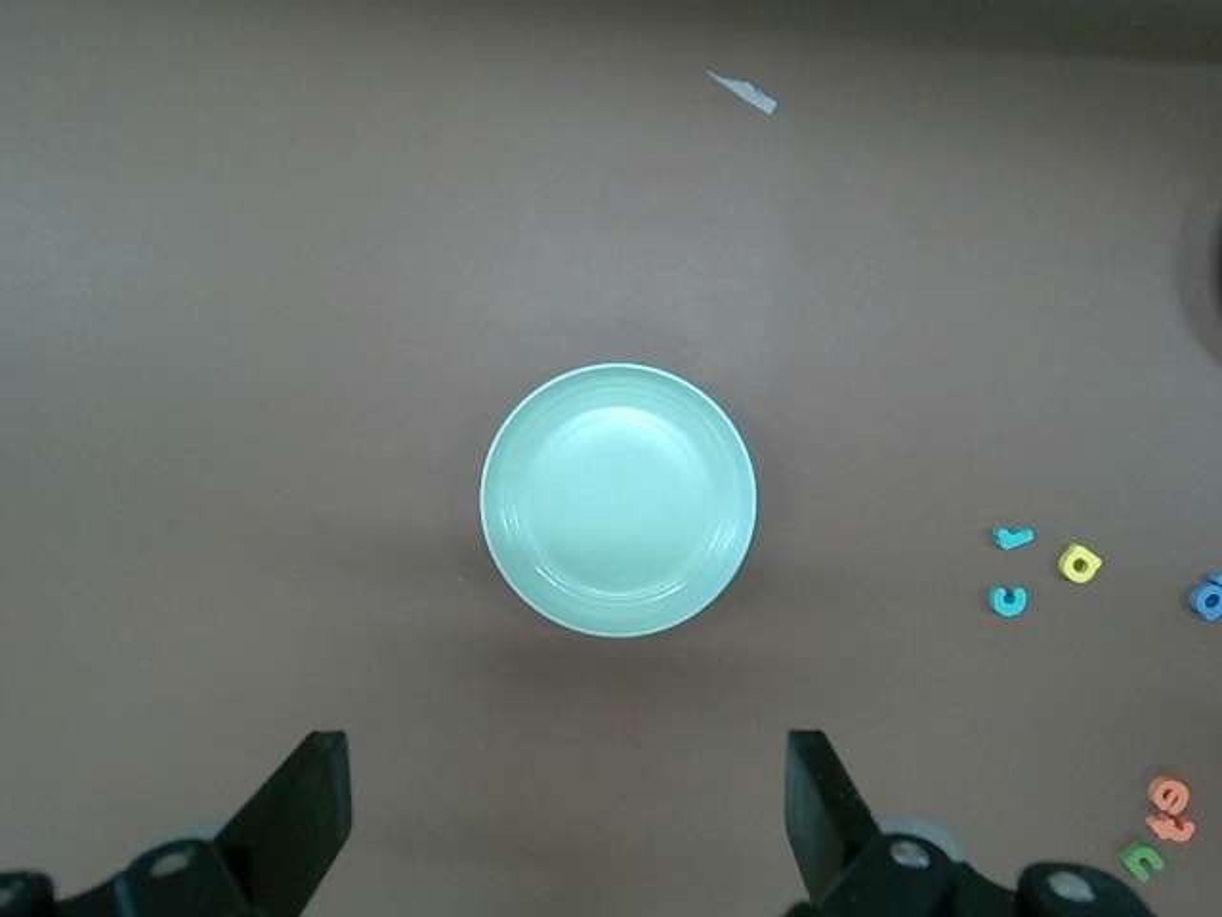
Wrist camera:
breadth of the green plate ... 0.198 m.
